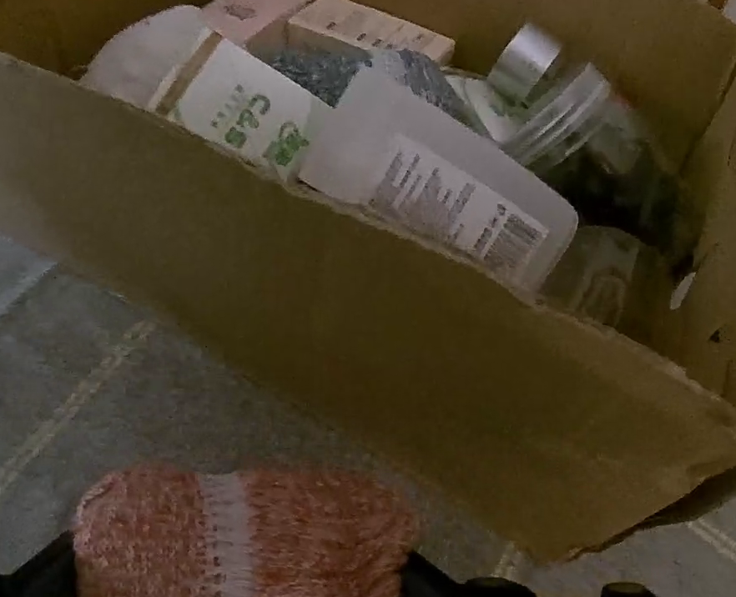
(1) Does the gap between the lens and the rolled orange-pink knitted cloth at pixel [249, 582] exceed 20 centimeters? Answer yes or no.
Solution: no
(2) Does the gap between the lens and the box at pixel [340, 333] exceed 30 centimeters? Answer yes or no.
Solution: no
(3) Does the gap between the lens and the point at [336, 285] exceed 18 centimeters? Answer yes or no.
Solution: no
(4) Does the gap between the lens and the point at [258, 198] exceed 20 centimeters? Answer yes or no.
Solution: no
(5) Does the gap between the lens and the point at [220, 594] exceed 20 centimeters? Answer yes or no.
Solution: no
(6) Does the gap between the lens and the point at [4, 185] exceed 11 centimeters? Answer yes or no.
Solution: yes
